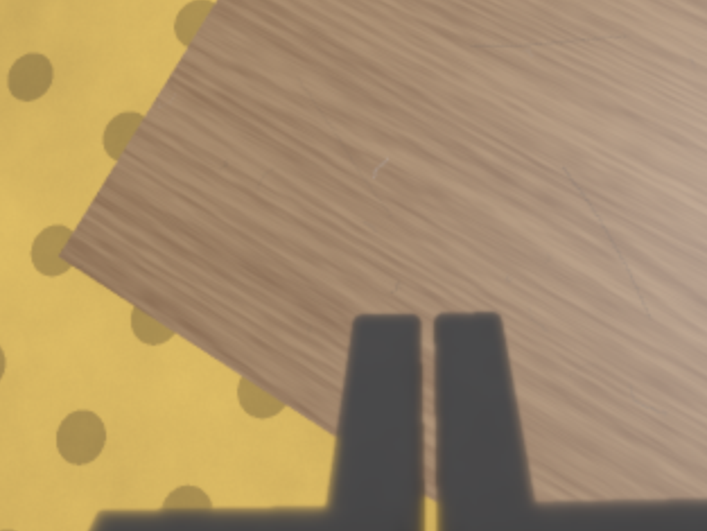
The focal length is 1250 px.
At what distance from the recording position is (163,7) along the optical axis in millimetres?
405

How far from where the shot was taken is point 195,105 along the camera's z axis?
15.51 inches

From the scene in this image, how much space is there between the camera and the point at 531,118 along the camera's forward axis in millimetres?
360

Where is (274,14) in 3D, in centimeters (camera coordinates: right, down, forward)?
(-2.4, -7.8, 39.2)

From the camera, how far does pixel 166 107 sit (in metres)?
0.40

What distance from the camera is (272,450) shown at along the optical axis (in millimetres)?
364

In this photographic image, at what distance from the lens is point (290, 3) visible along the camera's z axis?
0.39 meters

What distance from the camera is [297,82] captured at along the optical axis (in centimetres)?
38.5

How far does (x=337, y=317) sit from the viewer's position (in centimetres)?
36.6

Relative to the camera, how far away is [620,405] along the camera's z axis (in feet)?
1.10
